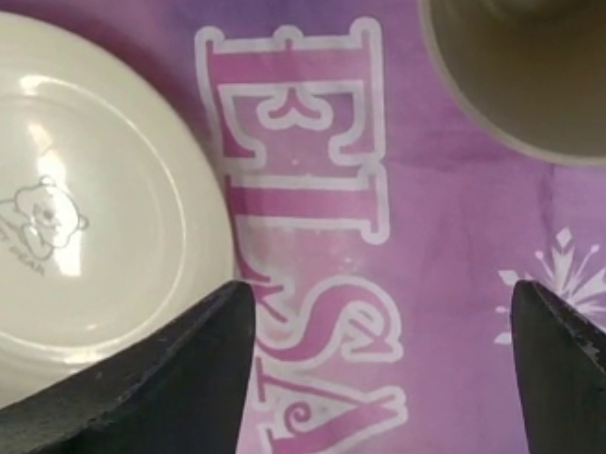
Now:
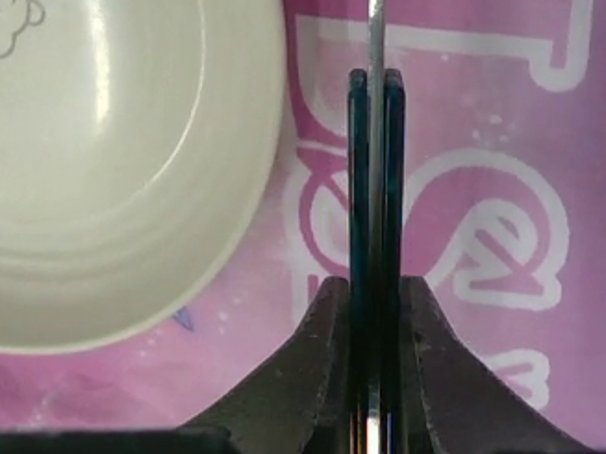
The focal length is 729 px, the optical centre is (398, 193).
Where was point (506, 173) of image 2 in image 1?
[359, 286]
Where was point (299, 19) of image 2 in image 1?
[237, 217]
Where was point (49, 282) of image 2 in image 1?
hidden
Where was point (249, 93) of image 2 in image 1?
[212, 259]
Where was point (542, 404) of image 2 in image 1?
[405, 419]
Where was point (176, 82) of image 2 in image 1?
[169, 255]
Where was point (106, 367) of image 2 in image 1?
hidden
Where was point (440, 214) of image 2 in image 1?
[327, 311]
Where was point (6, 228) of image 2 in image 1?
[62, 349]
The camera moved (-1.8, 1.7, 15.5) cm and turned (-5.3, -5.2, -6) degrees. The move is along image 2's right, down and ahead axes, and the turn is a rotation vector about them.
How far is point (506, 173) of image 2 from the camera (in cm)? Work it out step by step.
Same point in image 1: (359, 286)
Lens distortion: small
With the camera's turn undone = (359, 286) rotated by (5.3, 5.2, 6) degrees = (419, 217)
Shift in x = 419 - 506 = -87 px
Pixels from centre = 419 - 398 = 21 px
Depth = (focal length * move right - pixels from centre * move ahead) / shift = (729 * (-1.8) - 21 * 15.5) / (-87) = (-1312.2 - 325.5) / (-87) = -1637.7 / (-87) = 18.8 cm
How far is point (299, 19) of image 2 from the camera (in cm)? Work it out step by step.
Same point in image 1: (237, 217)
Lens distortion: small
With the camera's turn undone = (237, 217) rotated by (5.3, 5.2, 6) degrees = (307, 136)
Shift in y = 136 - 19 = 117 px
Pixels from centre = 136 - 193 = -57 px
Depth = (focal length * move down - pixels from centre * move ahead) / shift = (729 * 1.7 - (-57) * 15.5) / 117 = (1239.3 - (-883.5)) / 117 = 2122.8 / 117 = 18.1 cm
